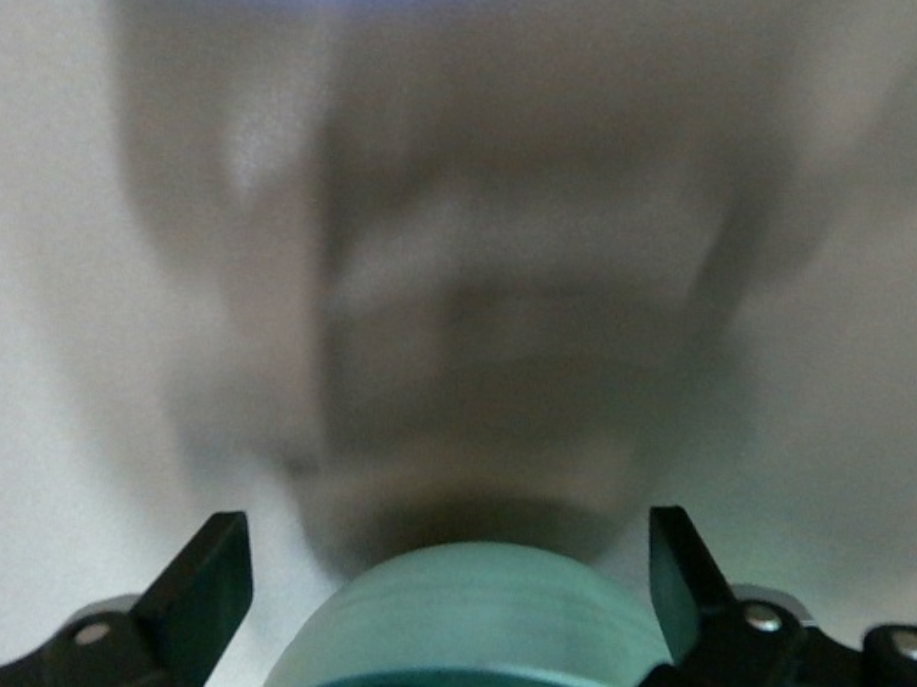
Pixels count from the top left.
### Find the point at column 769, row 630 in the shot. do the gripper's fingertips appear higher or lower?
higher

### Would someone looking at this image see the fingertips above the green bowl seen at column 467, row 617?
yes

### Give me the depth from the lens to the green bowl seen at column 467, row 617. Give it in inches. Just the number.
5.5

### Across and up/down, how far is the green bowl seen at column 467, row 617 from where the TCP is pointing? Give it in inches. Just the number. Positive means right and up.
(0.2, -0.4)

